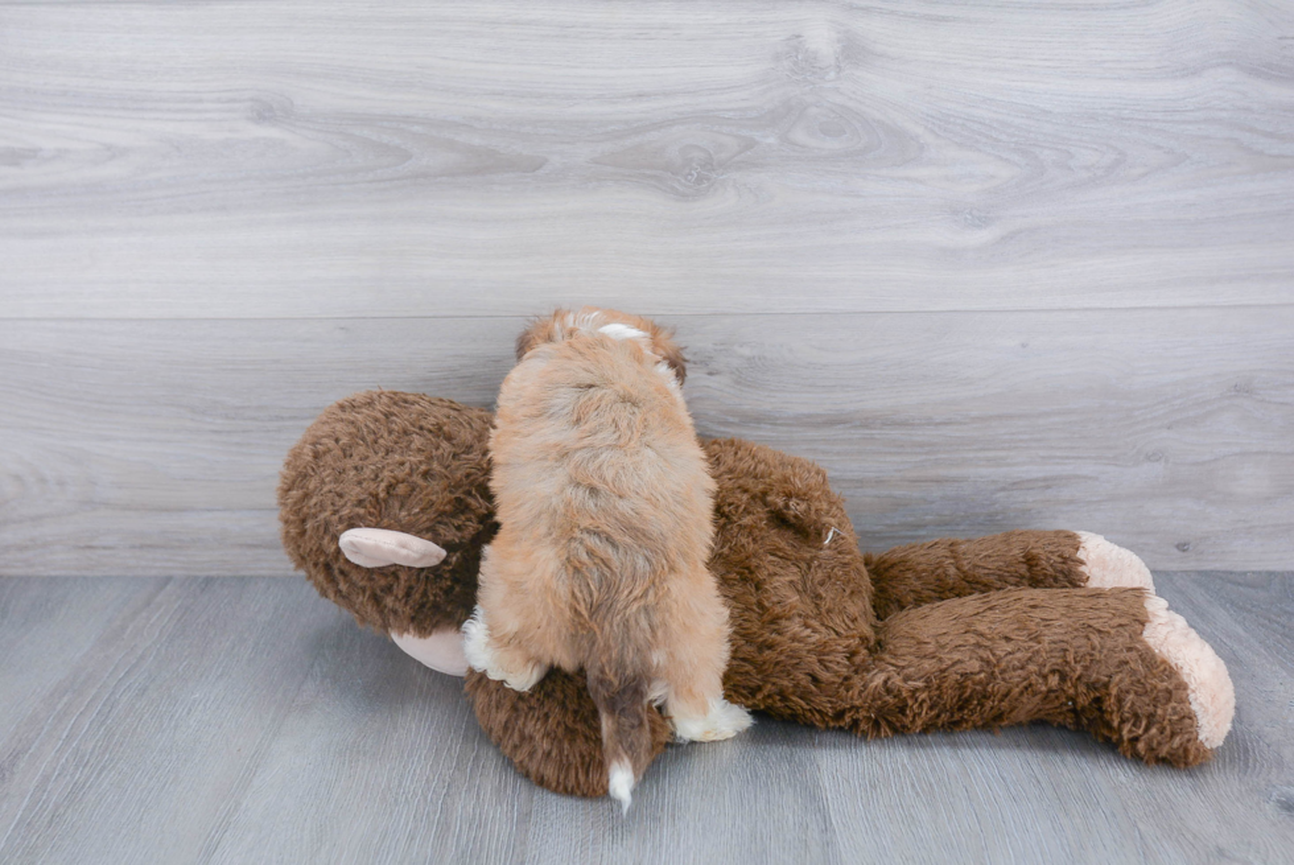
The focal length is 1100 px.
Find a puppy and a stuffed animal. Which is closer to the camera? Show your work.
Puppy: pixel (606, 536), depth: about 55.4 cm
Stuffed animal: pixel (781, 602), depth: about 63.9 cm
Comparison: 55.4 < 63.9
Answer: puppy
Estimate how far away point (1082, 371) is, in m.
0.754
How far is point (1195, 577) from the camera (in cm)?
80.4
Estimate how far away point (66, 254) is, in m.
0.742
